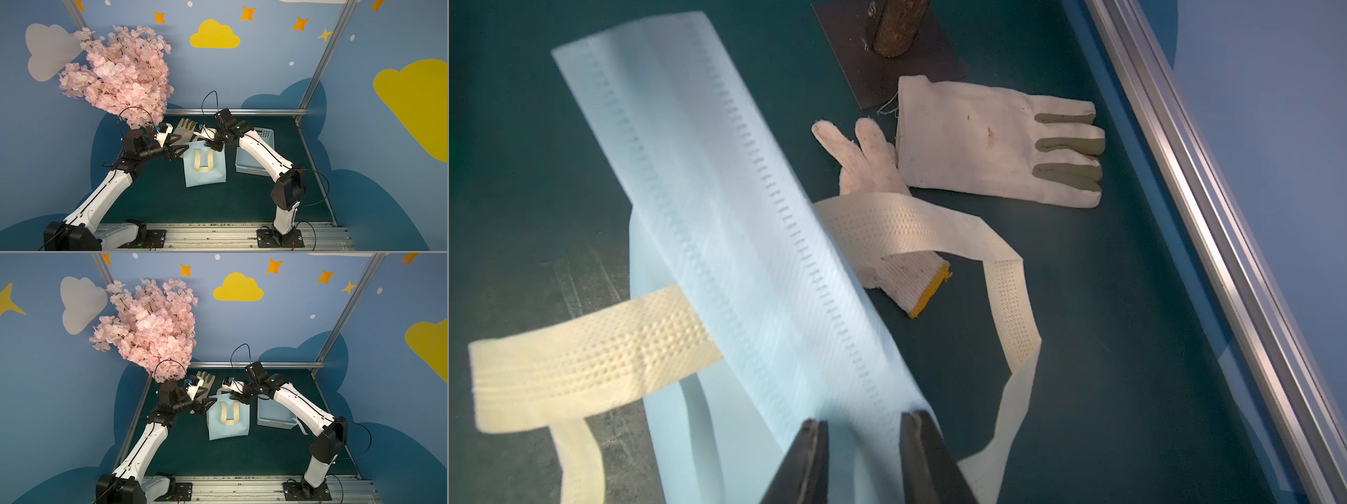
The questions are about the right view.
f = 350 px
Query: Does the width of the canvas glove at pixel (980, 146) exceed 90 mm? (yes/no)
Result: yes
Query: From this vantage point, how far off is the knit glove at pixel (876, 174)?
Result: Its depth is about 36.5 cm.
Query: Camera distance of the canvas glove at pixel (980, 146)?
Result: The canvas glove at pixel (980, 146) sits about 39.8 cm away.
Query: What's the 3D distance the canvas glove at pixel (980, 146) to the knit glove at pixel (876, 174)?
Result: 12.8 cm or so.
